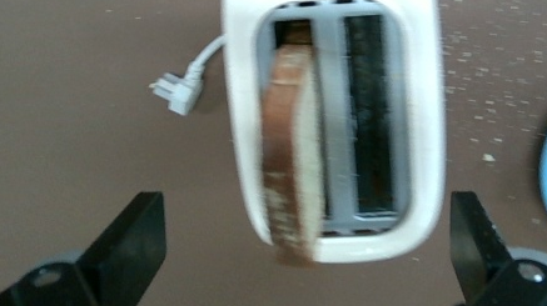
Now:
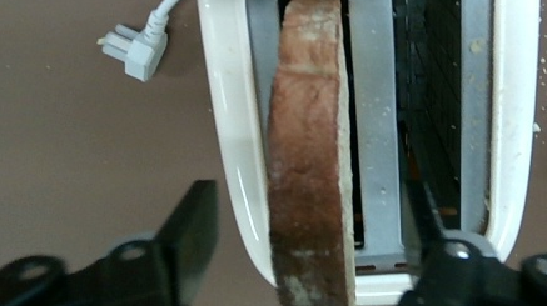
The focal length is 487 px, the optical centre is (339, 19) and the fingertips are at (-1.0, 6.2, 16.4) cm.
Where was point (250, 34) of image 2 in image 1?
[258, 68]
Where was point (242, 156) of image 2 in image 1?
[249, 138]
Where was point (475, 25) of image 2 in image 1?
[394, 63]
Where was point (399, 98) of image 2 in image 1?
[353, 112]
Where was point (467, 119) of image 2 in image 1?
[395, 126]
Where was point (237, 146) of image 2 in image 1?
[246, 131]
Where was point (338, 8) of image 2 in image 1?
[308, 51]
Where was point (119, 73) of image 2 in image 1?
[164, 109]
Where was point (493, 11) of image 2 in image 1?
[405, 53]
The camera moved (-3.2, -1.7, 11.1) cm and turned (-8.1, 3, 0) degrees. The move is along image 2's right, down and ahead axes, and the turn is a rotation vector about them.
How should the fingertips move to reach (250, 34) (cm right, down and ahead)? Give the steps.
Match in image 1: (258, 68)
Lens distortion: small
Without the rotation = (258, 68) rotated by (8.1, -3, 0) degrees = (232, -1)
Shift in y = -1 - 34 = -35 px
Pixels from centre = -1 - 19 = -20 px
Depth = (focal length * move down - pixels from centre * move ahead) / shift = (487 * (-1.7) - (-20) * 11.1) / (-35) = (-827.9 - (-222)) / (-35) = -605.9 / (-35) = 17.3 cm
Right of the camera = (x - centre x) * depth / focal length = (250 - 339) * 17.3 / 487 = -3.2 cm
Down from the camera = (y - centre y) * depth / focal length = (34 - 19) * 17.3 / 487 = 0.5 cm
From the fingertips = (right, down, depth) - fingertips = (-3.2, 0.5, 17.3) - (-1.0, 6.2, 16.4) = (-2.2, -5.7, 0.9) cm
Between the fingers? no
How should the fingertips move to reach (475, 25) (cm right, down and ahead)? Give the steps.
Match in image 1: (394, 63)
Lens distortion: small
Without the rotation = (394, 63) rotated by (8.1, -3, 0) degrees = (368, -6)
Shift in x = 368 - 475 = -107 px
Pixels from centre = 368 - 339 = 29 px
Depth = (focal length * move right - pixels from centre * move ahead) / shift = (487 * (-3.2) - 29 * 11.1) / (-107) = (-1558.4 - 321.9) / (-107) = -1880.3 / (-107) = 17.6 cm
Right of the camera = (x - centre x) * depth / focal length = (475 - 339) * 17.6 / 487 = 4.9 cm
Down from the camera = (y - centre y) * depth / focal length = (25 - 19) * 17.6 / 487 = 0.2 cm
From the fingertips = (right, down, depth) - fingertips = (4.9, 0.2, 17.6) - (-1.0, 6.2, 16.4) = (5.9, -6.0, 1.2) cm
Between the fingers? no
